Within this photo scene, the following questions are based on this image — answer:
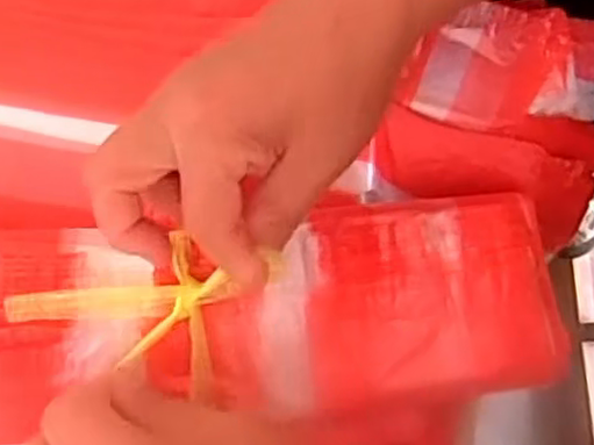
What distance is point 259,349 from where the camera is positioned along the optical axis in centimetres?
33.0

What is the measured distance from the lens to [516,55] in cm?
38.7

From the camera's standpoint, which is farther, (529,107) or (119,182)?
(529,107)

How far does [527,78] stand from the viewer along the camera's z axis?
0.390 m

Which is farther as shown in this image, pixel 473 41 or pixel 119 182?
pixel 473 41

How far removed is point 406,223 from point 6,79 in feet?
0.672

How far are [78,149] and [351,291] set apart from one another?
0.149m

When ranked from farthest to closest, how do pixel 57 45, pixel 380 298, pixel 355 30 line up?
pixel 57 45
pixel 380 298
pixel 355 30

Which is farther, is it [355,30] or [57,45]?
[57,45]

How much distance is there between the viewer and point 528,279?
0.352 metres

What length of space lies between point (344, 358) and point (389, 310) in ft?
0.090

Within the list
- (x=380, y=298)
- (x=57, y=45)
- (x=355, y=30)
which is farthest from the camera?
(x=57, y=45)

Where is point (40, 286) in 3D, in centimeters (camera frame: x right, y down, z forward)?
(-10.9, 2.7, 32.3)

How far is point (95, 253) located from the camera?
1.083 feet

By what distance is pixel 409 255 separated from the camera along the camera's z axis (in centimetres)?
34.7

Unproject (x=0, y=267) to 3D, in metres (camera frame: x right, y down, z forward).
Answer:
(-0.128, 0.019, 0.326)

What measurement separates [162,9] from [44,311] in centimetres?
17.2

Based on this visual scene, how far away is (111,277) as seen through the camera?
1.063 feet

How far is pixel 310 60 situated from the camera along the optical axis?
289mm

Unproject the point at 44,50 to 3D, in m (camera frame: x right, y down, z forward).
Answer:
(-0.127, -0.086, 0.373)

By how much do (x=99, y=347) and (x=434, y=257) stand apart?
0.484 feet

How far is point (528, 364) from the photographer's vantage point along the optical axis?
35.2 cm
